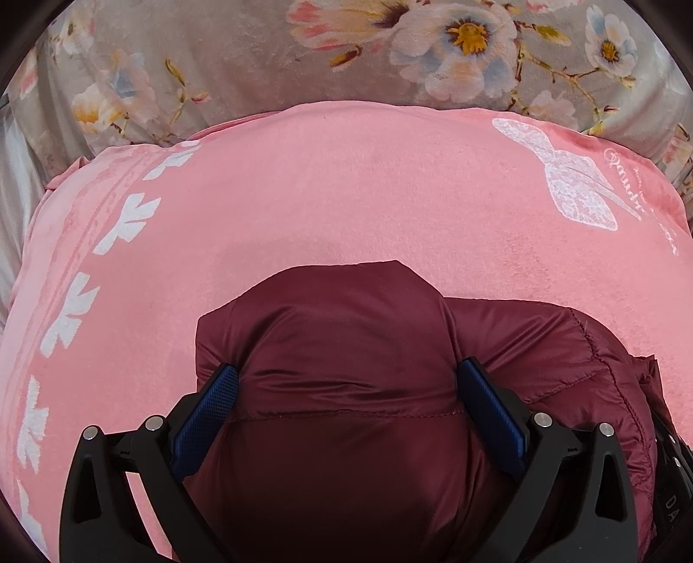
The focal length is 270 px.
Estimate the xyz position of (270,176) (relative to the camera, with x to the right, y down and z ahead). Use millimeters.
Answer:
(-84, -123, 264)

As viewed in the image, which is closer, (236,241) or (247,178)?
(236,241)

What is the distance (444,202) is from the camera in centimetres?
21.3

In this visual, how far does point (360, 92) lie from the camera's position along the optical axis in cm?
34.9

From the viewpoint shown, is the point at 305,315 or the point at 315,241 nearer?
the point at 305,315

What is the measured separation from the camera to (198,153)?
0.33 m

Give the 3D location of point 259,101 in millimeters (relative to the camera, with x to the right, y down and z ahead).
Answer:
(-149, -319, 354)

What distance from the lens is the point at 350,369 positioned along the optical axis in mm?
97

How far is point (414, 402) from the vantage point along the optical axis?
0.10 metres

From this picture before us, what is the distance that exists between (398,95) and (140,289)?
0.45m

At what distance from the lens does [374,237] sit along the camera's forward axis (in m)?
0.20

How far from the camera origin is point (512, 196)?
212mm

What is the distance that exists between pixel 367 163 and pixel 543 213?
184mm

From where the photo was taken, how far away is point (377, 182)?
0.24m

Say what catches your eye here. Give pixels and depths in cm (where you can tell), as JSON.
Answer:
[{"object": "grey floral bedspread", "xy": [243, 48]}, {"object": "maroon quilted puffer jacket", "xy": [347, 347], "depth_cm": 9.9}, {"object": "pink plush blanket", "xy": [347, 186], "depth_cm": 23.7}]

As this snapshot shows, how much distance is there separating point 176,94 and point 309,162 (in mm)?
337

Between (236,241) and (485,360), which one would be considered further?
(236,241)

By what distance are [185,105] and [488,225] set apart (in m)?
0.52
